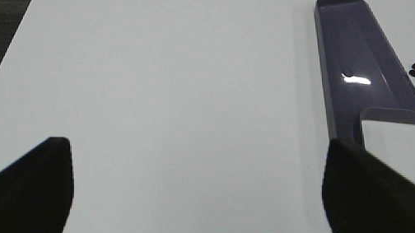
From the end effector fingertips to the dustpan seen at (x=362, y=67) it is thirty-eight centimetres.
